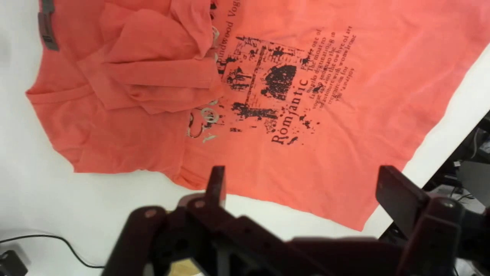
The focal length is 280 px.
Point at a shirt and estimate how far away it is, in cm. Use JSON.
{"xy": [249, 149], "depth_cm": 42.4}
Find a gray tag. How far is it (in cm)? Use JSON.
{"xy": [48, 30], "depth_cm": 34.0}
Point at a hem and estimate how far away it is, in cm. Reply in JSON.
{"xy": [405, 145], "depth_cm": 42.1}
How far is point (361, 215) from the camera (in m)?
0.479
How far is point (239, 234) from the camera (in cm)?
9.0
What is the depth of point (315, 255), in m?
0.088
